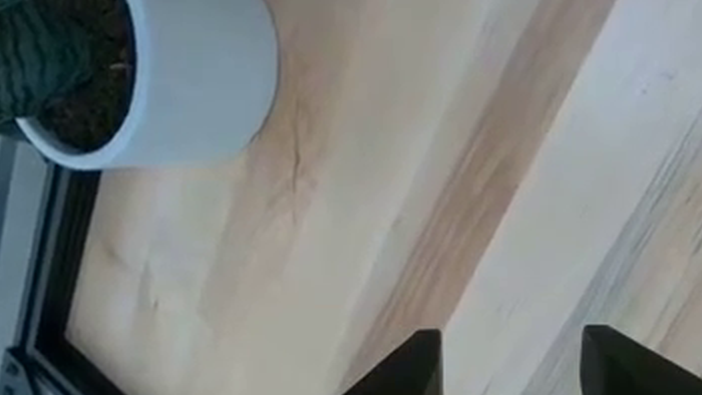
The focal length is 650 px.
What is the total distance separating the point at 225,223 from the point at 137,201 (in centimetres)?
6.7

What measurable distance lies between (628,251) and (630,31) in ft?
0.265

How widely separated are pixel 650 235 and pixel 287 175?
17.2 cm

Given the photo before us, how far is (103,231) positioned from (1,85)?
18.1 cm

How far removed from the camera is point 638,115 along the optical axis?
226mm

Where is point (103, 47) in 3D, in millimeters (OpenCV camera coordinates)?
(-100, -61, 289)

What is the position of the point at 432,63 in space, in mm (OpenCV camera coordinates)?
(35, -55, 272)

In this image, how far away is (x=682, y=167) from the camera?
0.219 meters

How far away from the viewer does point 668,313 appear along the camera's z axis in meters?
0.227

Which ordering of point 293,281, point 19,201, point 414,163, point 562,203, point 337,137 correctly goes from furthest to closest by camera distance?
point 19,201
point 293,281
point 337,137
point 414,163
point 562,203

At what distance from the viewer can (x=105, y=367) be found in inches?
17.02

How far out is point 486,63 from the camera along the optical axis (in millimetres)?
258

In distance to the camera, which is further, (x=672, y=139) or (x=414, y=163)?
(x=414, y=163)

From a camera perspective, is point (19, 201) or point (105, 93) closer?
point (105, 93)

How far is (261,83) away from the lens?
31.3cm

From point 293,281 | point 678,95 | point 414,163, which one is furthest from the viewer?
point 293,281

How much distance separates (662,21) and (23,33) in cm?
22.6

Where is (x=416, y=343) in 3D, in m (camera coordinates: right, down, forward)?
(0.010, 0.022, 0.095)

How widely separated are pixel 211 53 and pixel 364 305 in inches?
5.10

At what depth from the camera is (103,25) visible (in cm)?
28.6

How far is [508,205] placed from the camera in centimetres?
26.0

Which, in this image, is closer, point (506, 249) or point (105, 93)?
point (506, 249)

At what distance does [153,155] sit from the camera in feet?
0.978
